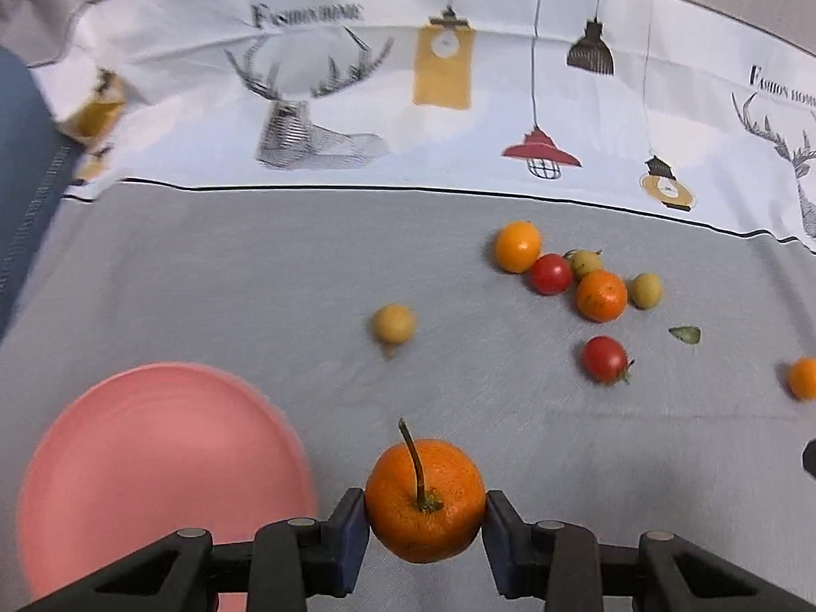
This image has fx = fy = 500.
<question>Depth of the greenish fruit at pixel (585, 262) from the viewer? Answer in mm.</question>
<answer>376 mm</answer>
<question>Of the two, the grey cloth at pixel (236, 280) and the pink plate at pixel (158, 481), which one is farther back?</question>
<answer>The grey cloth</answer>
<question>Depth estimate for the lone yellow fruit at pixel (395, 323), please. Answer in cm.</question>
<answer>34.0 cm</answer>
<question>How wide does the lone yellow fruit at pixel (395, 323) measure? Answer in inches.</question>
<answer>1.3 in</answer>
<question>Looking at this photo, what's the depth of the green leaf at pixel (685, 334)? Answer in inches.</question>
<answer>14.8 in</answer>
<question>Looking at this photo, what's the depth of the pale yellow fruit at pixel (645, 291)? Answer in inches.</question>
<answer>14.7 in</answer>
